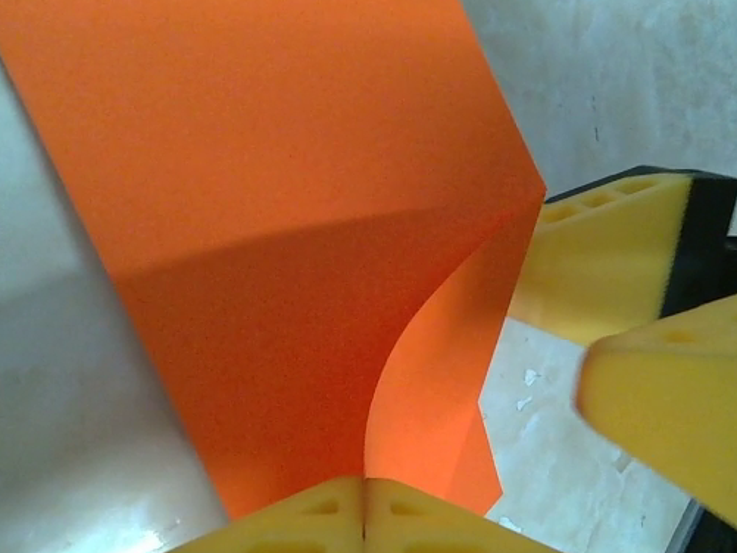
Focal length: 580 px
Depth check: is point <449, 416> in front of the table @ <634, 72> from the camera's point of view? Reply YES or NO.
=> YES.
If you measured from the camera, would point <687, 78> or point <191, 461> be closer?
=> Point <191, 461>.
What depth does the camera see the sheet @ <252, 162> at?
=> 12.6 centimetres.
